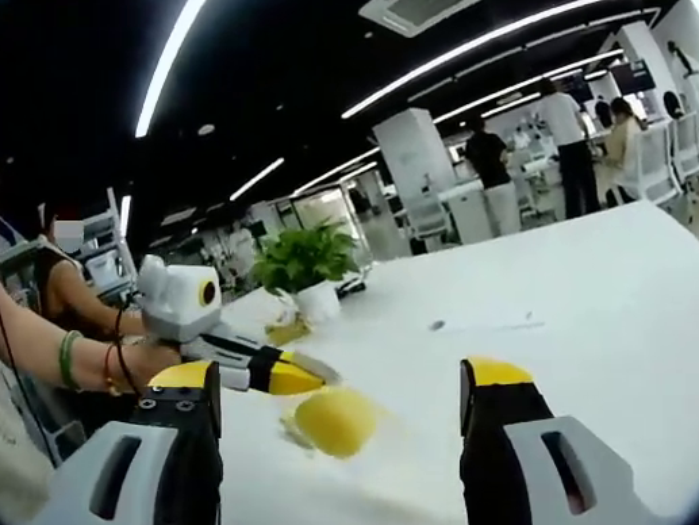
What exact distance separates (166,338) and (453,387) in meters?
0.403

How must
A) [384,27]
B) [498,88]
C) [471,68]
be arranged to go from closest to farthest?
[384,27]
[471,68]
[498,88]

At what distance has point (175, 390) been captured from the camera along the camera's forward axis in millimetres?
79

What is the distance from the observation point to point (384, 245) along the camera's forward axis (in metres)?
5.311

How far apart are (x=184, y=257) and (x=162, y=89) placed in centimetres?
409.3

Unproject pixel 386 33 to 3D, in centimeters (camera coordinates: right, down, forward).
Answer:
(39.9, -230.7, 219.6)

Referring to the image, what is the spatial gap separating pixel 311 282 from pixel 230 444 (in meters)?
0.564

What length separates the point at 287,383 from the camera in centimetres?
23.3

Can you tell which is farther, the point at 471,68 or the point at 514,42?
the point at 471,68

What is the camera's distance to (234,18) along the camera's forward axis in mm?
1397

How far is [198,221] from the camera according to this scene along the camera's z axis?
5.152m

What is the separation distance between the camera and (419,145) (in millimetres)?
4977

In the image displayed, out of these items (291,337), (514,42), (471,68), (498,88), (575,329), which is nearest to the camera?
(575,329)

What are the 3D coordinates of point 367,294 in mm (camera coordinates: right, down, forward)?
(65, 117, 1045)

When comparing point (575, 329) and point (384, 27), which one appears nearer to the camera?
point (575, 329)

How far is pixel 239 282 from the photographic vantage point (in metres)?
5.279

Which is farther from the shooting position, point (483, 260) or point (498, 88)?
point (498, 88)

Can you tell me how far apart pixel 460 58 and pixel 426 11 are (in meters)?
2.468

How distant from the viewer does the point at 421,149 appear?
4.988 meters

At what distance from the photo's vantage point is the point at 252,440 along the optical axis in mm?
434

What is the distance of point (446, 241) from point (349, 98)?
241.2 centimetres

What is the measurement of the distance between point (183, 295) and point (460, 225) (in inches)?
127.92

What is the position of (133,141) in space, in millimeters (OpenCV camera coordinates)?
(-2436, -1310, 2314)
